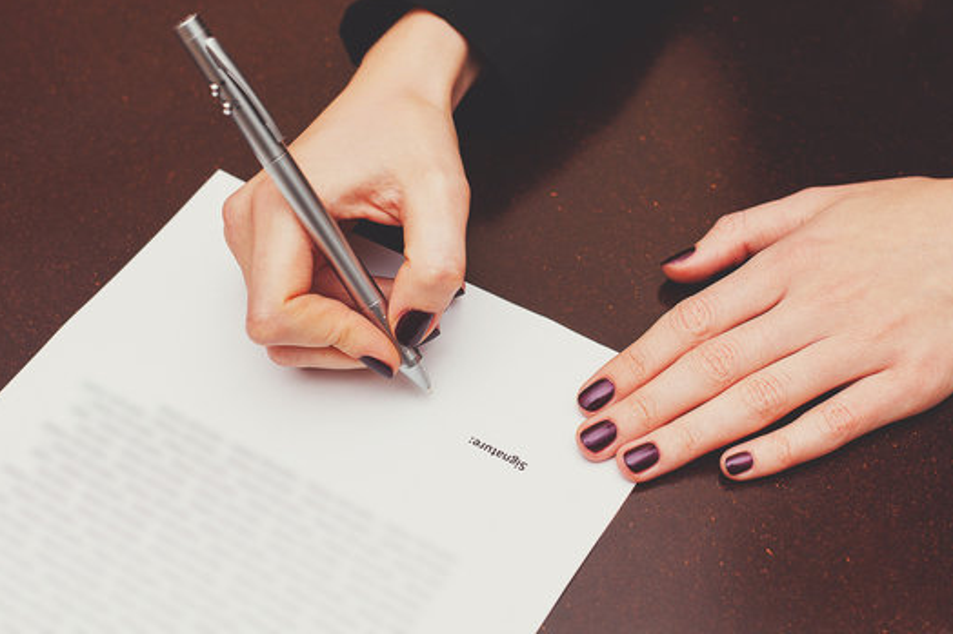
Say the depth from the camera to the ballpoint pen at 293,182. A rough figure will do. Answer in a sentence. The distance from the camera to the ballpoint pen at 293,182 comes out to 34 centimeters.
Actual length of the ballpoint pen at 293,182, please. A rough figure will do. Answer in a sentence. The overall length of the ballpoint pen at 293,182 works out to 13 centimeters.
